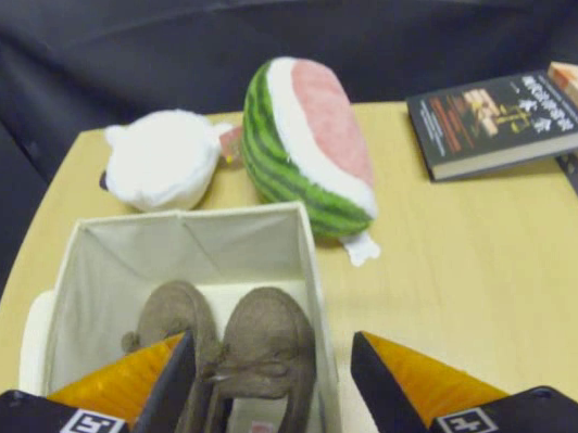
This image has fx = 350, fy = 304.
Q: The spot at (380, 173) — depth? Roughly is fine. Don't use digits.
A: Forty-nine centimetres
Q: The plush watermelon at (308, 144) — depth? Roughly is fine. Don't use digits.
A: Thirty-five centimetres
Q: The small pale wooden bench at (523, 291) — depth? Roughly is fine. Don't use digits.
A: Thirty-three centimetres
Q: The spot at (206, 240) — depth? Roughly is fine. Don't use digits.
A: Twenty-eight centimetres
